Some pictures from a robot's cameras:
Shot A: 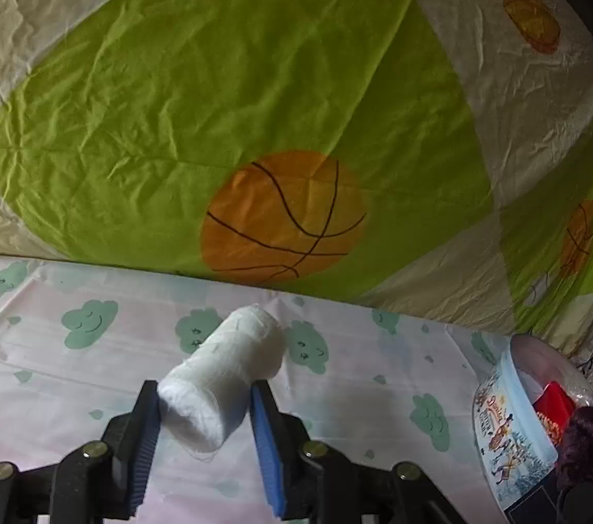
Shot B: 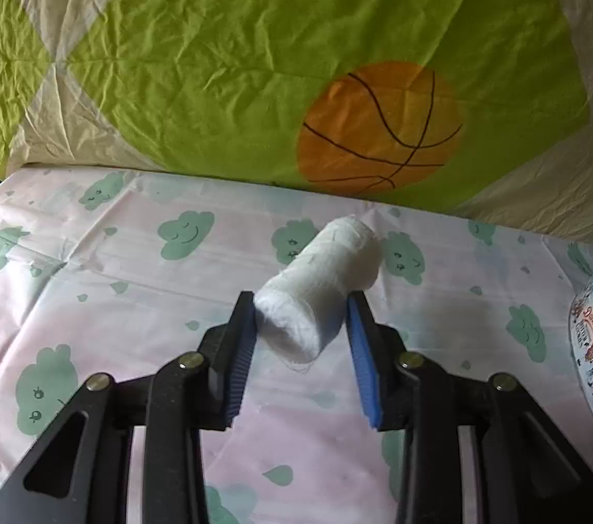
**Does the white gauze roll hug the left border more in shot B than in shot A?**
No

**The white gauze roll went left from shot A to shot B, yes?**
No

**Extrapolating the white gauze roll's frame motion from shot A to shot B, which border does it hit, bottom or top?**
Top

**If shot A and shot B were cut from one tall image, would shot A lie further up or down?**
Up

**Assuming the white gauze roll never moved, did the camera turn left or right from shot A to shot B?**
Left

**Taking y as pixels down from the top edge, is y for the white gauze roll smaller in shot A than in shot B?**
No

